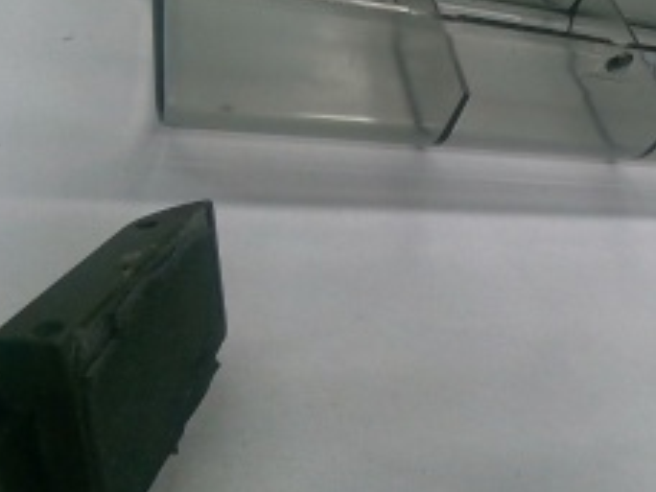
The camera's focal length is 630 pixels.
Let me know the depth of pixel (622, 168). Round it. -> 17 centimeters
I'm wondering how far pixel (542, 237) is from pixel (617, 332). Round it. -> 3 centimeters
Based on this photo, what's the distance between pixel (407, 47) and pixel (99, 84)? Round it. -> 7 centimeters
Between pixel (240, 44) and pixel (622, 168), how far is it? Round it. -> 11 centimeters
